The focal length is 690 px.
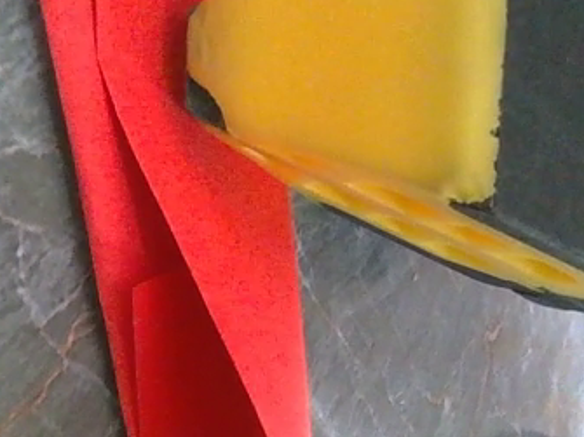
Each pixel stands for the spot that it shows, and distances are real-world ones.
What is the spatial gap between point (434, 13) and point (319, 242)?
0.183ft

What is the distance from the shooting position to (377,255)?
0.140 meters

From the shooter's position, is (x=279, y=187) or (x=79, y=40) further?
(x=279, y=187)

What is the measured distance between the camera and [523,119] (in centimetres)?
7.4

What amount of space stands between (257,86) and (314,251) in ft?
0.150

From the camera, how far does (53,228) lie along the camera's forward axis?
0.076 metres

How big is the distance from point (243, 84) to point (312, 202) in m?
0.042

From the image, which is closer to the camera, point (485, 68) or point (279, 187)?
point (485, 68)

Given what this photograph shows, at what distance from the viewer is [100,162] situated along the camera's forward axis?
8.0 centimetres

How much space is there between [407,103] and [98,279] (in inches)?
1.57

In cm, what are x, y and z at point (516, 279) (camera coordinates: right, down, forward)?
(3.6, 1.0, 10.9)

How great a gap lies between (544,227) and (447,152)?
0.046ft

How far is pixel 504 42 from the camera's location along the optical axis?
0.241 feet

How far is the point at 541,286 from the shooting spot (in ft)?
0.346

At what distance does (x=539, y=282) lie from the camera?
10.4 cm

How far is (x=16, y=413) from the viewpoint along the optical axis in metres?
0.070

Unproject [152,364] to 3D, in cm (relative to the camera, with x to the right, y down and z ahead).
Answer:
(-1.7, 1.8, 8.3)

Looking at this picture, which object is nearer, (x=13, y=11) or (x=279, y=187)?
(x=13, y=11)

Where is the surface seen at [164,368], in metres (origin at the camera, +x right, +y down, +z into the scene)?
(-0.016, 0.019, 0.084)

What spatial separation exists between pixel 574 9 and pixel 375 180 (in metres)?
0.027

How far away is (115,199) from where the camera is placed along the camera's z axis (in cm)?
8.1
